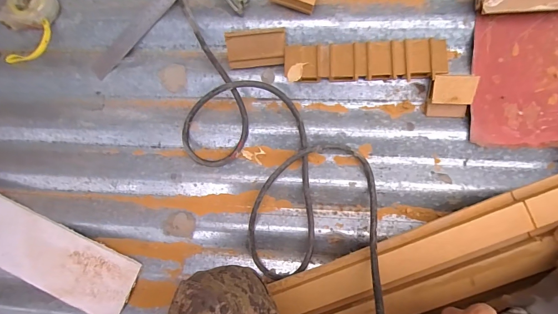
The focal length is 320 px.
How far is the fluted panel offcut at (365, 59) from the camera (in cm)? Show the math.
Endpoints: (284, 65), (448, 57)
Actual size ≈ 22.8 cm
Size in the image = √((448 − 284)² + (65 − 57)²) = 164 px
Depth = focal length × actual size / size in the image = 320 × 22.8 / 164 = 44.5 cm
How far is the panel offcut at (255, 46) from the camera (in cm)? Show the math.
Endpoints: (226, 49), (286, 44)
Actual size ≈ 8.6 cm
Size in the image = √((286 − 226)² + (49 − 44)²) = 60 px
Depth = focal length × actual size / size in the image = 320 × 8.6 / 60 = 45.9 cm
